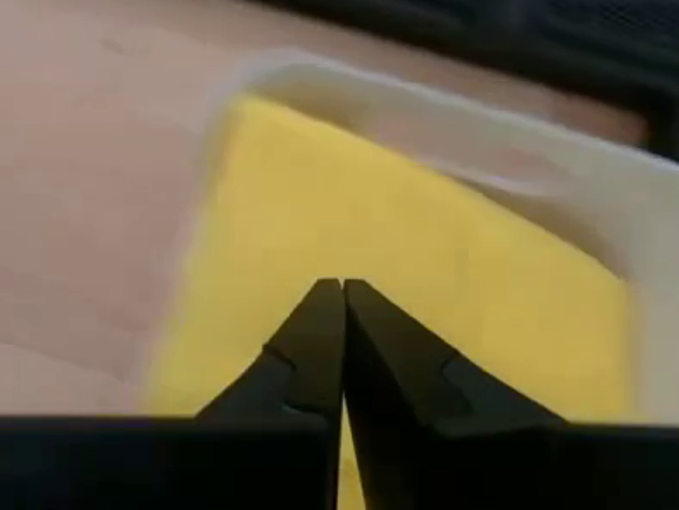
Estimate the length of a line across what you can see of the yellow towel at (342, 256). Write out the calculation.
Actual size ≈ 11.1 cm
Opposite edges: (192, 254), (595, 261)
Apparent size = √((595 - 192)² + (261 - 254)²) = 403 px
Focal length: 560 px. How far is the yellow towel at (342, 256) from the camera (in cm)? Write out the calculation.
Depth = focal length · actual size / apparent size = 560 · 11.1 / 403 = 15.4 cm
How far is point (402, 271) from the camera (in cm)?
14.5
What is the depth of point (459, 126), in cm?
14.6
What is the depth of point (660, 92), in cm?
21.4
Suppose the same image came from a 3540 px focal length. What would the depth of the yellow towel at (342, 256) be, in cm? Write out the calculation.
Depth = focal length · actual size / apparent size = 3540 · 11.1 / 403 = 97.5 cm
